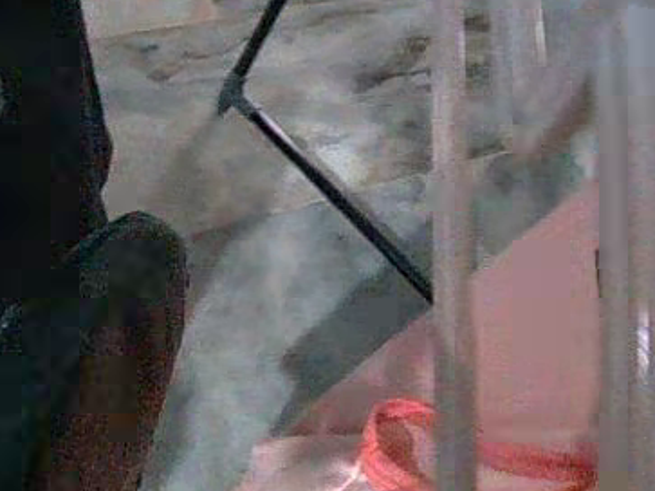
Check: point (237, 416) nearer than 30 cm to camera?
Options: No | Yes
No
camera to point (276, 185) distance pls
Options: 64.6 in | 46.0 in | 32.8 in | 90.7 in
32.8 in
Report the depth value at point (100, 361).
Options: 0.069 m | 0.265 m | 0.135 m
0.069 m
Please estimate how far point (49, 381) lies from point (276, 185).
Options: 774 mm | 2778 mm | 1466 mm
774 mm
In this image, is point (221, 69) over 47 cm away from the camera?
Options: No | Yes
Yes
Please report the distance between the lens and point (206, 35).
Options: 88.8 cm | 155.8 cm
88.8 cm
